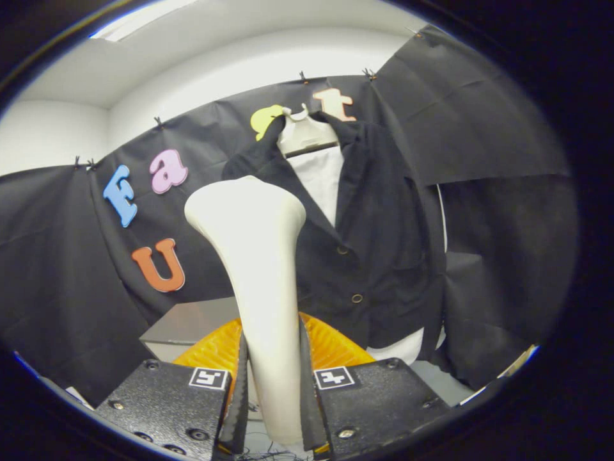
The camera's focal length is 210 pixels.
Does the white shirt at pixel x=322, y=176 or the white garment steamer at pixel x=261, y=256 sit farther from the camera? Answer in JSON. {"result": "white shirt"}
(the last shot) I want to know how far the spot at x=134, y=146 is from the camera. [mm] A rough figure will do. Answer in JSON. {"result_mm": 708}
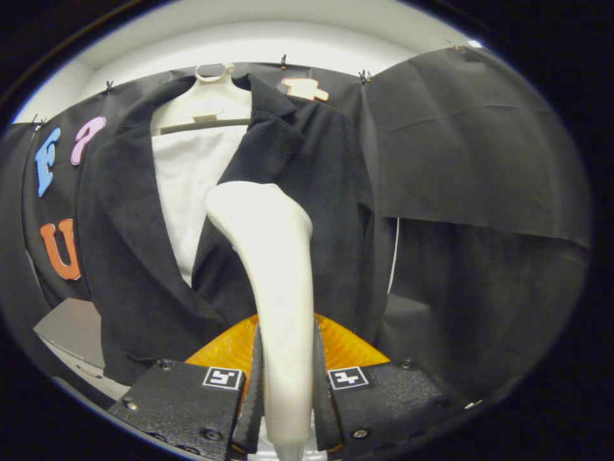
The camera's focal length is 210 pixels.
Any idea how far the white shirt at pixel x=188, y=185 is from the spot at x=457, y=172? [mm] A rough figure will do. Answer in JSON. {"result_mm": 660}
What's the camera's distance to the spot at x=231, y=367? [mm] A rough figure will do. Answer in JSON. {"result_mm": 70}
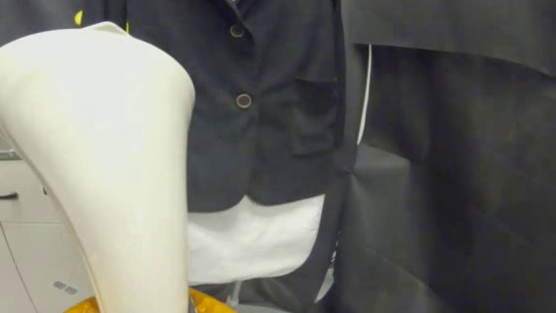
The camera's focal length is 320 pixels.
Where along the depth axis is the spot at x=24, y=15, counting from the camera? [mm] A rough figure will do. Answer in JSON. {"result_mm": 614}
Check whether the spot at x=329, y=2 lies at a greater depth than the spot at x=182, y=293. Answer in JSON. {"result": true}
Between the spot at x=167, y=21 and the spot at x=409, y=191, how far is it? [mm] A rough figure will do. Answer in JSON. {"result_mm": 975}
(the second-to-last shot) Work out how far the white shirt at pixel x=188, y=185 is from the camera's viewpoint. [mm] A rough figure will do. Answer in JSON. {"result_mm": 186}
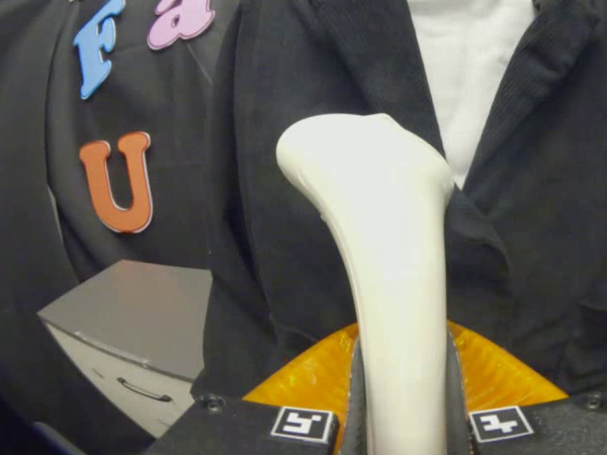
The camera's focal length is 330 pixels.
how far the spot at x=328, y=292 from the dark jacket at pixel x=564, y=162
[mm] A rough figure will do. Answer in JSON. {"result_mm": 212}
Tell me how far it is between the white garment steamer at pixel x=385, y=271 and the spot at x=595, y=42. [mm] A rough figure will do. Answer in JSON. {"result_mm": 289}
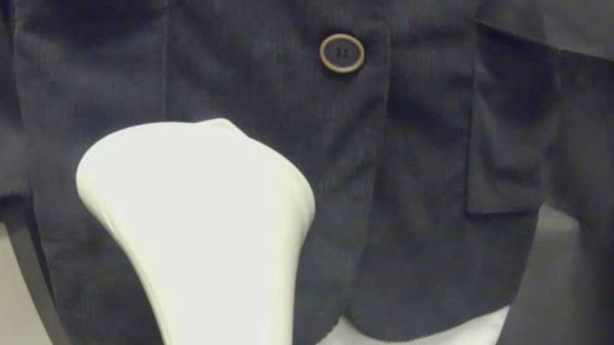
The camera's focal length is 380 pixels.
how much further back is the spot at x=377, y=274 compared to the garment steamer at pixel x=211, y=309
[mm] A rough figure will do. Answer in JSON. {"result_mm": 107}
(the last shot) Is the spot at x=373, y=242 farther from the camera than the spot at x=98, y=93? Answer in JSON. {"result": true}
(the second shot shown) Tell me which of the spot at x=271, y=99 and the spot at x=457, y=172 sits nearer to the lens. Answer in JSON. {"result": "spot at x=271, y=99"}
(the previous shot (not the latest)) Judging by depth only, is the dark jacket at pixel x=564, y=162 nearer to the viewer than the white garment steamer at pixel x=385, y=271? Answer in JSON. {"result": false}
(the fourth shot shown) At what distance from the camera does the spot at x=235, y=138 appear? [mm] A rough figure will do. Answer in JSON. {"result_mm": 264}
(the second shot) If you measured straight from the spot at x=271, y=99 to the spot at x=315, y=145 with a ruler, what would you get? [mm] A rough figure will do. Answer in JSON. {"result_mm": 88}
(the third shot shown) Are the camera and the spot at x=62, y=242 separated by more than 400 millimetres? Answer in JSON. {"result": true}
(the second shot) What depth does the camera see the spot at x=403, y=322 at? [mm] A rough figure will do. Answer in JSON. {"result_mm": 751}
